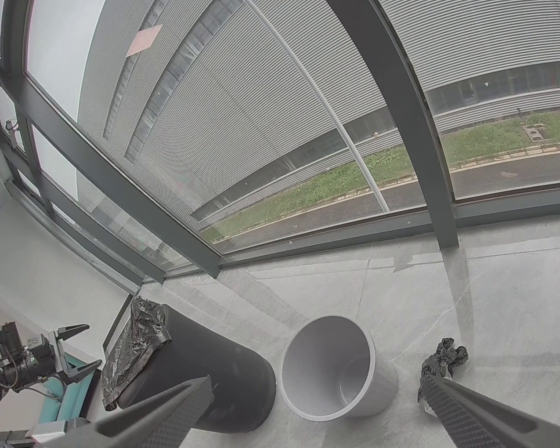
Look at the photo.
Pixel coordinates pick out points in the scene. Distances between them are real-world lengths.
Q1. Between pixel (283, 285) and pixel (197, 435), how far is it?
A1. Approximately 80.4 centimeters.

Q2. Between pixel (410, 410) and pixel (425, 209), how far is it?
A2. Approximately 65.0 centimeters.

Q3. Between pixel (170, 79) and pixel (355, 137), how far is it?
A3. Approximately 68.4 centimeters.

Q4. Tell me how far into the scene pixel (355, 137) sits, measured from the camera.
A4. Approximately 66.6 centimeters.

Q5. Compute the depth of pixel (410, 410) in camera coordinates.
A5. Approximately 36.5 centimeters.

